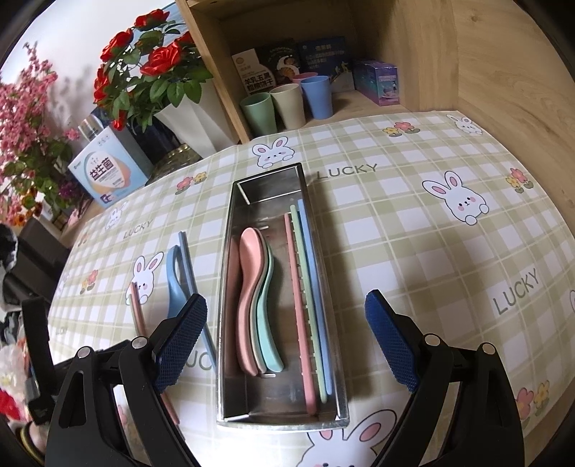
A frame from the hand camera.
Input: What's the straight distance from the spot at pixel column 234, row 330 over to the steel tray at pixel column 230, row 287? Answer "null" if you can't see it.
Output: 4.0cm
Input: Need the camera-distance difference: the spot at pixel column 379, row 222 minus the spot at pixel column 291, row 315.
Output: 3.4cm
